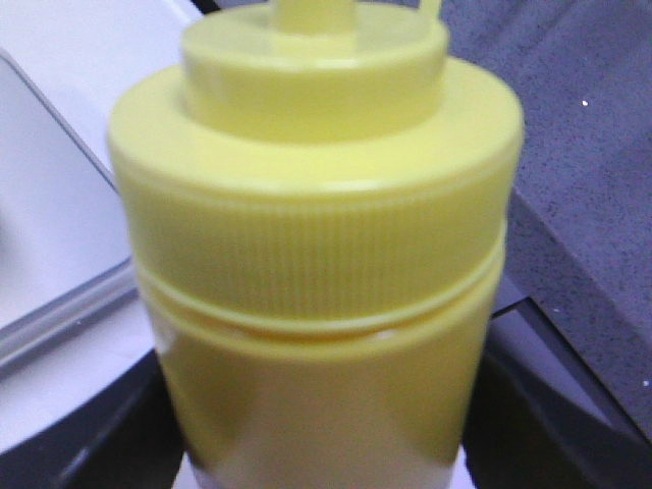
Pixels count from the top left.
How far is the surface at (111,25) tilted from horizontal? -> 0 degrees
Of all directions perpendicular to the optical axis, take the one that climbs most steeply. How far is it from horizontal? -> 38 degrees
